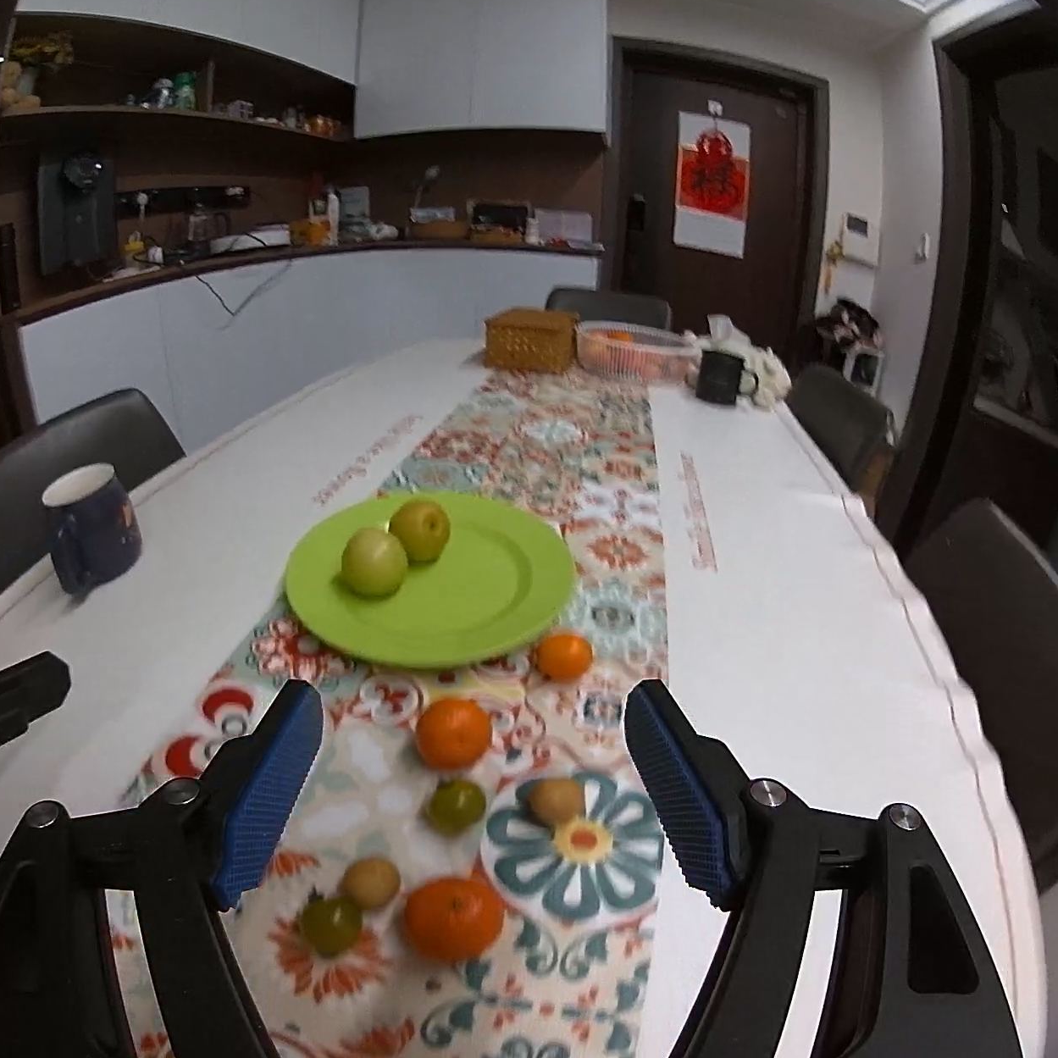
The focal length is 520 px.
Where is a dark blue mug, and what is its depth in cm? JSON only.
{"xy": [96, 532], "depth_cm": 36.1}
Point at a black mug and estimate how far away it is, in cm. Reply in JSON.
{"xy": [722, 368], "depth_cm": 82.3}
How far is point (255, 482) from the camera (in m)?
0.549
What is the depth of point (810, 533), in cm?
48.8
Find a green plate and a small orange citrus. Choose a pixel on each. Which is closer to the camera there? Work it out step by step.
Green plate: at (501, 582), depth: about 39.9 cm
Small orange citrus: at (562, 655), depth: about 31.0 cm
Depths: 31.0 < 39.9
Closer to the camera: small orange citrus
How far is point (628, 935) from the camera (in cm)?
18.3
